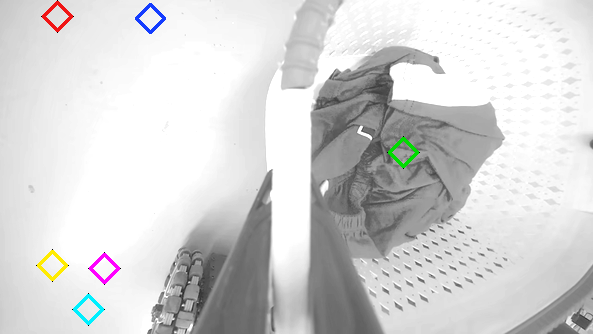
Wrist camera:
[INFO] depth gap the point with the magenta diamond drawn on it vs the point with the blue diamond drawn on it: 73 millimetres
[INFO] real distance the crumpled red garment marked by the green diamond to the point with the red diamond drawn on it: 486 millimetres
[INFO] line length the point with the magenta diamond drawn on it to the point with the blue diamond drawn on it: 423 millimetres
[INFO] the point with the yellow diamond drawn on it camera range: 368 millimetres
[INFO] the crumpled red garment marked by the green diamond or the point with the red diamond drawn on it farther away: The point with the red diamond drawn on it
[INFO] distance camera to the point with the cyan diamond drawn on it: 400 millimetres
